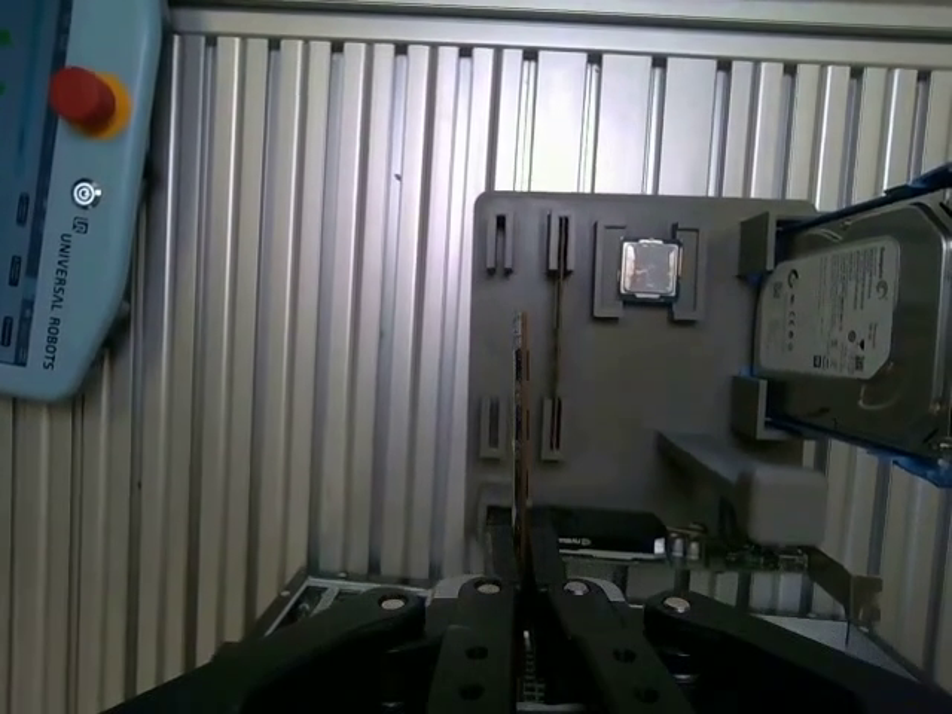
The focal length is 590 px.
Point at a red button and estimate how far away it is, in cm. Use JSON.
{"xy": [81, 97], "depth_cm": 30.8}
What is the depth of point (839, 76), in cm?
34.9
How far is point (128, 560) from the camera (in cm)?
38.2
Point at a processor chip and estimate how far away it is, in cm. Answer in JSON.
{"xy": [649, 274], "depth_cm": 34.3}
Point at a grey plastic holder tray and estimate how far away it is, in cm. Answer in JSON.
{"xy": [646, 371], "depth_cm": 35.7}
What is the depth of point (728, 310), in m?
0.35
